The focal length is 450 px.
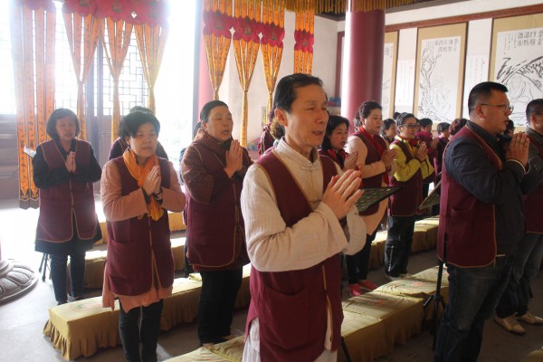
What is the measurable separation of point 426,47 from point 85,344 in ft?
24.0

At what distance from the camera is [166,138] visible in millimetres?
7348

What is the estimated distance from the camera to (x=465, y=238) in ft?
6.64

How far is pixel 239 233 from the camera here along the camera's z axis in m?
2.37

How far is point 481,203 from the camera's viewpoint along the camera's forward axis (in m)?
1.99

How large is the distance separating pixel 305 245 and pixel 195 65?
5947mm

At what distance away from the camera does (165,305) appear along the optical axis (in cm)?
276

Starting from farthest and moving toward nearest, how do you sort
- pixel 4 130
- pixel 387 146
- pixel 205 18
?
pixel 4 130
pixel 205 18
pixel 387 146

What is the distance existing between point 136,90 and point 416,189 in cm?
420

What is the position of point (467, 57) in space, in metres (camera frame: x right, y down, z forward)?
(3.23, -2.04, 7.37)

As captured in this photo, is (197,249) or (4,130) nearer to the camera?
(197,249)

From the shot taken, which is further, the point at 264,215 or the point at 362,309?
the point at 362,309

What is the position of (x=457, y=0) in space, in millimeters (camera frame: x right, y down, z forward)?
(3061, -2972, 7352)

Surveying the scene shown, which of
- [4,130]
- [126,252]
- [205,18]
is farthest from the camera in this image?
[4,130]

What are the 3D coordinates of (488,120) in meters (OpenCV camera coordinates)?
(0.98, -0.27, 2.01)

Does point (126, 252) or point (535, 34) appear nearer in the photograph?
point (126, 252)

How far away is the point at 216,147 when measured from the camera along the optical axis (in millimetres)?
2340

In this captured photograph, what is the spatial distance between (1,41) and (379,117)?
17.6 feet

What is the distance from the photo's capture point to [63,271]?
295cm

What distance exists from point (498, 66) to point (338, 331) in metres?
6.97

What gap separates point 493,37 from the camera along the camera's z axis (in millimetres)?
7012

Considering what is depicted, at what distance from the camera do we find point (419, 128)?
5.22 metres

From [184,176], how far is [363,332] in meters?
1.26
